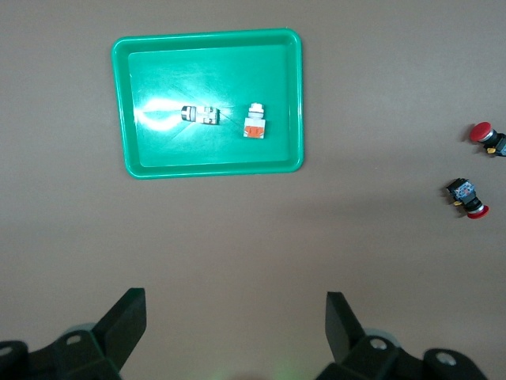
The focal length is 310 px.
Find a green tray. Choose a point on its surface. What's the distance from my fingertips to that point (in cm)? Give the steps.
Where the fingertips would meet: at (236, 309), depth ≈ 16.4 cm
Green tray: at (213, 78), depth ≈ 56.7 cm
Ahead = object depth - fingertip depth = 56.7 - 16.4 = 40.3 cm
Right of the fingertips ≈ -6.7 cm
Down from the fingertips ≈ -27.5 cm
Distance = √(ahead² + right² + down²) = √(40.3² + (-6.7)² + (-27.5)²) = 49.2 cm
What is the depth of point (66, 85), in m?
0.568
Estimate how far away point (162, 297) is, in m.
0.654
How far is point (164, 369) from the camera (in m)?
0.689
